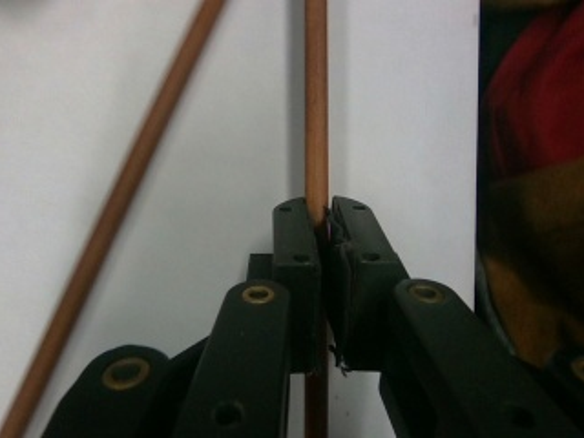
Query: How far is pixel x=360, y=407 from where the picture was taken? Reply in plain English.
Result: Roughly 4.0 inches from the viewpoint.
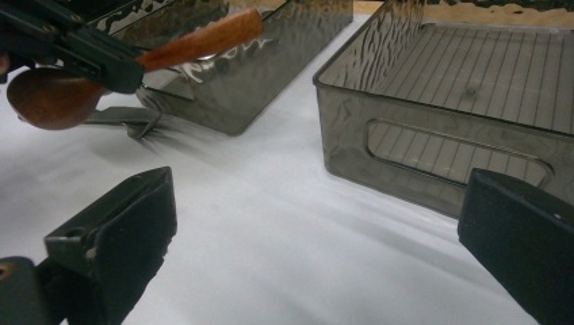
Query: How far is pixel x=429, y=106 from where the picture was taken? Reply in plain English.
Result: Roughly 5.4 inches from the viewpoint.
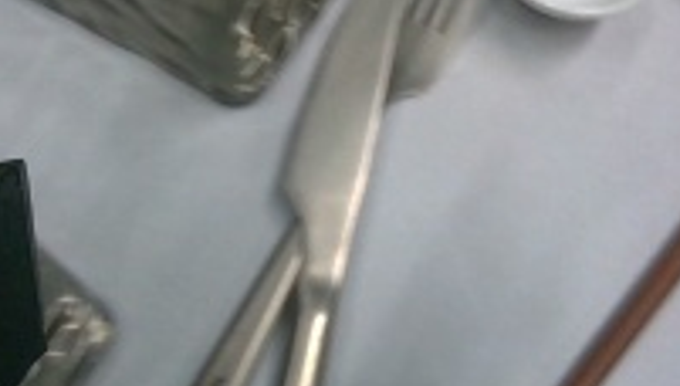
Query: How far is pixel x=532, y=343 from where the picture was taken? Reply in plain English.
Result: Roughly 7.6 inches from the viewpoint.
